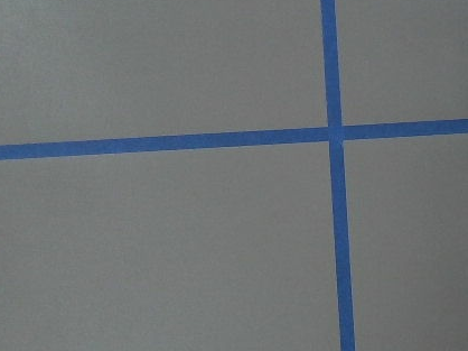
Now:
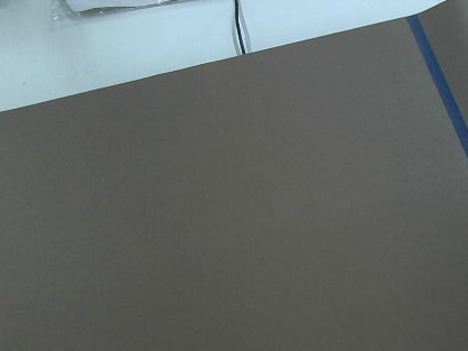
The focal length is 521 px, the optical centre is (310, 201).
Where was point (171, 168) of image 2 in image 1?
out of view
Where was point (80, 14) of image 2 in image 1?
out of view
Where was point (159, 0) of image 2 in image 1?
out of view
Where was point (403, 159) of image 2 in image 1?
out of view
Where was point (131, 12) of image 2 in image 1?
out of view
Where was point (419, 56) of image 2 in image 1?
out of view
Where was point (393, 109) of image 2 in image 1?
out of view
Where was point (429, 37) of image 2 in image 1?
out of view
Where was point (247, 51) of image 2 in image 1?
out of view
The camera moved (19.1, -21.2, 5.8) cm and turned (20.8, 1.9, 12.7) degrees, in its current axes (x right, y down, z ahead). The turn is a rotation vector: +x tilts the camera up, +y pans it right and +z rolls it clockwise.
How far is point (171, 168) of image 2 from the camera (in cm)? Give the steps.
In image 1: out of view, so can't triangulate
Depth ≈ 41.8 cm
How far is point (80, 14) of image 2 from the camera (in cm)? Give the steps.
In image 1: out of view, so can't triangulate
Depth ≈ 59.8 cm
